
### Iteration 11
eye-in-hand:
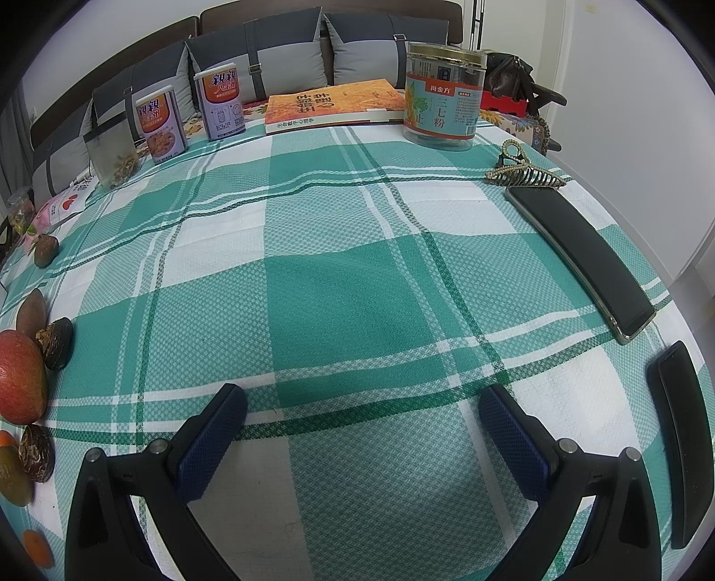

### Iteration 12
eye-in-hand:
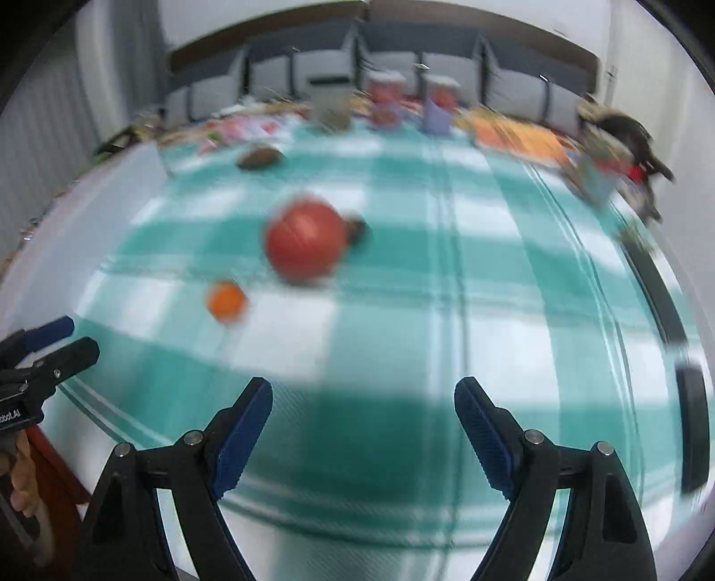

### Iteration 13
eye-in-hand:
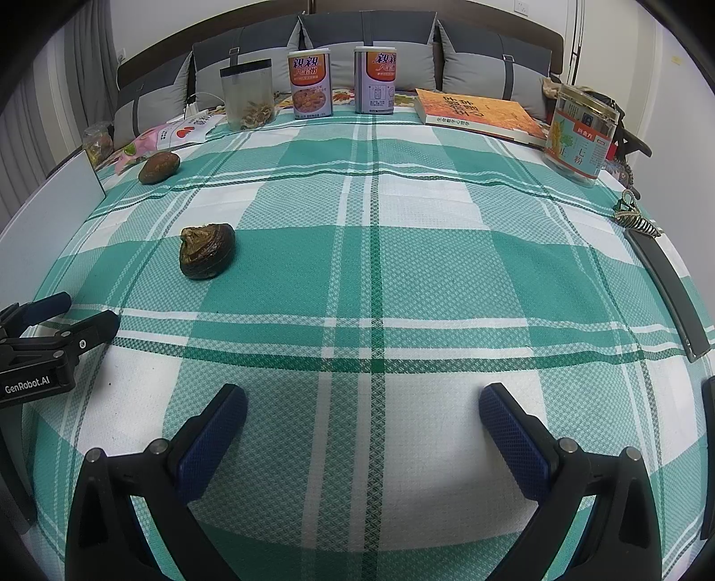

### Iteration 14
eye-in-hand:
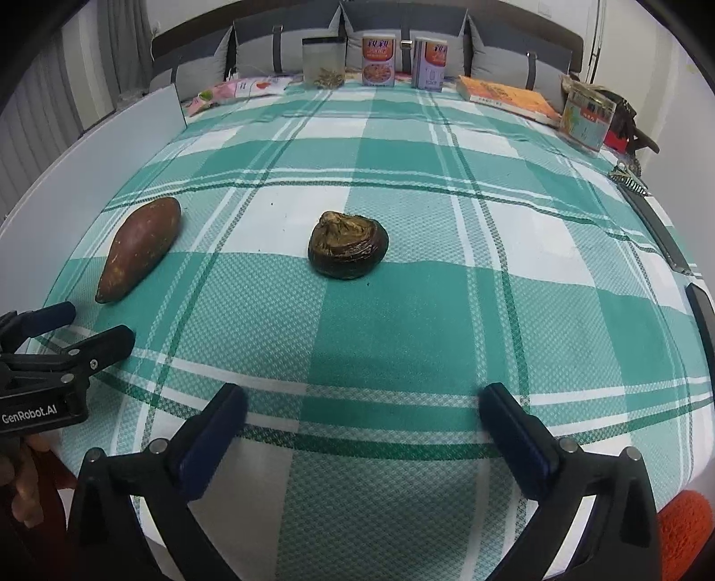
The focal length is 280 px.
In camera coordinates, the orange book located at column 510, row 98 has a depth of 36.4 cm.
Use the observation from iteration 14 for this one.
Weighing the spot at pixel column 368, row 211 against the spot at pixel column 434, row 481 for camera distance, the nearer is the spot at pixel column 434, row 481.
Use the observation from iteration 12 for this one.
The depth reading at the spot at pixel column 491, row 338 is 19.1 cm.
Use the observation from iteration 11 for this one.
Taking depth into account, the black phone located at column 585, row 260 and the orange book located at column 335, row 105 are 35.4 cm apart.
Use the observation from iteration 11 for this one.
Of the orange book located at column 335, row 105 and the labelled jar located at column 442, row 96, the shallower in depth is the labelled jar.
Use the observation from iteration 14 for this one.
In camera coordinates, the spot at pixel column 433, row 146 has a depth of 23.7 cm.
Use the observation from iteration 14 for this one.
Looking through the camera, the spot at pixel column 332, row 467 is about 9.3 cm away.
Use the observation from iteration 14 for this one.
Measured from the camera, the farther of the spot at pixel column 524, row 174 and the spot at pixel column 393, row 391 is the spot at pixel column 524, row 174.
